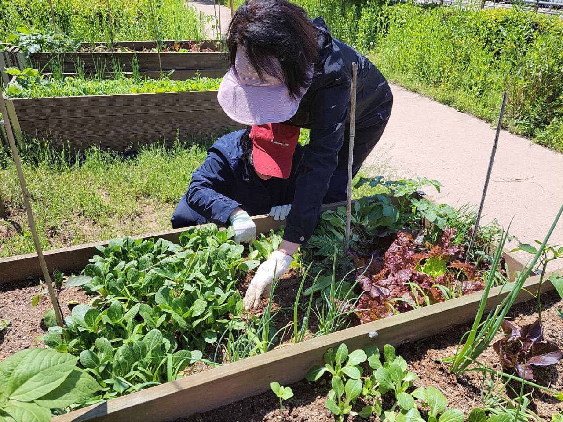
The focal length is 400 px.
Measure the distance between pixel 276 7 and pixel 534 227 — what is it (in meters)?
2.53

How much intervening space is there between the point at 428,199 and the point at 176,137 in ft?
8.64

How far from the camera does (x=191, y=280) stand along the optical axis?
1.60 metres

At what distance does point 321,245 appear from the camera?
6.14 feet

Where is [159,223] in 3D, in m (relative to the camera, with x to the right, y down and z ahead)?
(-0.85, 0.09, 2.76)

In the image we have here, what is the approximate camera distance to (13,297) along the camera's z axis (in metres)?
1.64

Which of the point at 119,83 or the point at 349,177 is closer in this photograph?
the point at 349,177

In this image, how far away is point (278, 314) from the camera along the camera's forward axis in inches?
65.5

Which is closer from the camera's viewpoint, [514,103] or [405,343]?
[405,343]

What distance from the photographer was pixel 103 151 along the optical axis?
141 inches

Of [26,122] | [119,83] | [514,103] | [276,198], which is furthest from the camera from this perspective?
[514,103]

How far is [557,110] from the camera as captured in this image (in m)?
4.62

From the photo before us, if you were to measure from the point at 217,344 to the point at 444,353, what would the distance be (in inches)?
33.4

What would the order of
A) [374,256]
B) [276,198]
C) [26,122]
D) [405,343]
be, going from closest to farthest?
1. [405,343]
2. [374,256]
3. [276,198]
4. [26,122]

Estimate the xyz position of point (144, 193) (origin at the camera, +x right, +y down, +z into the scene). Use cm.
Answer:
(-108, -14, 315)

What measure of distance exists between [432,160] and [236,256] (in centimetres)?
313

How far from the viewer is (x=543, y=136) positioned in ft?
14.9

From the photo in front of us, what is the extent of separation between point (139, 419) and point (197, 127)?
3.22 metres

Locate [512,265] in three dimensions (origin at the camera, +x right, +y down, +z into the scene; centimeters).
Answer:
(107, 25, 185)

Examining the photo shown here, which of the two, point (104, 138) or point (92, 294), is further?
point (104, 138)

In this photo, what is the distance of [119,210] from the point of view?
9.36 feet

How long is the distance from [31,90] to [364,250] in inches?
124

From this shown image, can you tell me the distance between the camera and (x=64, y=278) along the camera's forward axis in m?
1.73
